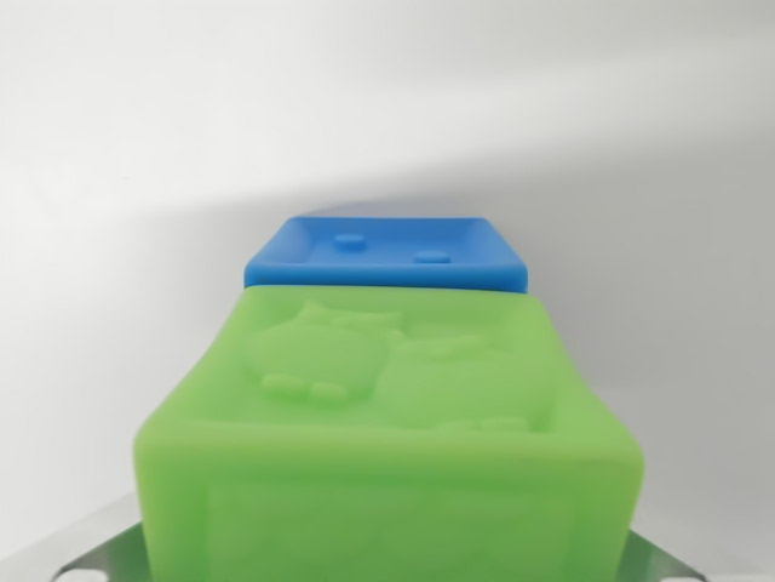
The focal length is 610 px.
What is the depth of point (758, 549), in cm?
18.9
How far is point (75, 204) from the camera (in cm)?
15.7
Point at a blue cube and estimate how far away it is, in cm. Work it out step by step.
Pixel: (453, 254)
Endpoints: (262, 249), (516, 255)
Span in pixels = sqrt((516 - 262)^2 + (255 - 249)^2) = 254 px
True span ≈ 5.1 cm
Distance = focal length * true span / span in pixels = 610 * 5.1 / 254 = 12.2 cm
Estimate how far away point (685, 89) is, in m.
0.149
